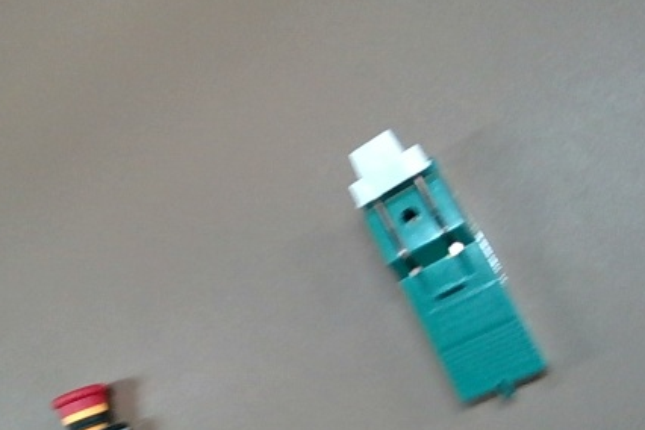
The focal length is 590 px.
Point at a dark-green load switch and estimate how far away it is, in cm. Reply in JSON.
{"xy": [442, 259], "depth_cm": 28.7}
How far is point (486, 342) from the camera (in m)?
0.278
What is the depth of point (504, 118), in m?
0.309
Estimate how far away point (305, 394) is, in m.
0.350
